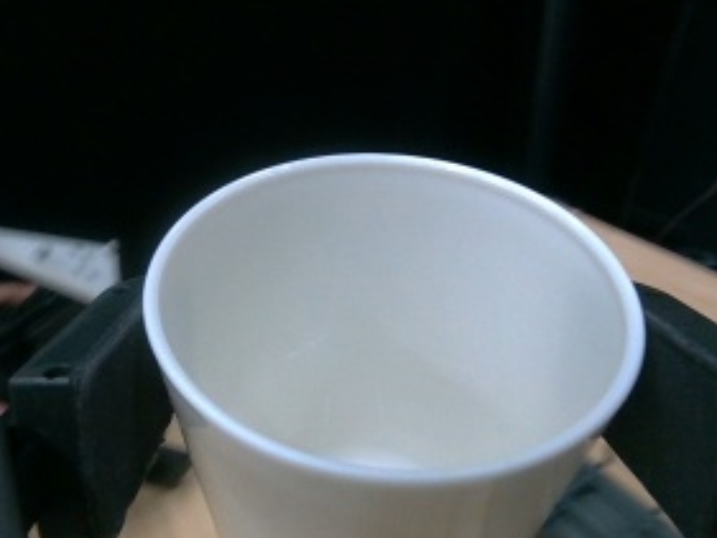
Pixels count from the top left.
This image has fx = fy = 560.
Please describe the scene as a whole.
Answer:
A pale, round-rimmed cup occupies the centre of the view, with a dark gripper jaw on either side of it. A light wood-coloured surface is visible below and to the right, and a blurry whitish object appears at the left. The background is almost entirely black.
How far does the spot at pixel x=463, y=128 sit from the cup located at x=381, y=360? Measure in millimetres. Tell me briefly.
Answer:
The distance is about 1341 mm.
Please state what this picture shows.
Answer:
The picture shows a white cup, open at the top, positioned between the dark jaws of a gripper.
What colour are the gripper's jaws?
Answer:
Black or very dark grey
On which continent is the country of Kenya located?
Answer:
Kenya is located in Africa.
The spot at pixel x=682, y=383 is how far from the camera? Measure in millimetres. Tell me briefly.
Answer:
About 75 mm.
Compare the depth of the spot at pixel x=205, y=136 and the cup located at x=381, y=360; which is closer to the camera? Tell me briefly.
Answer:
The cup located at x=381, y=360, by the look of it.
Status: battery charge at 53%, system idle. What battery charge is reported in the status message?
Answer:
53%
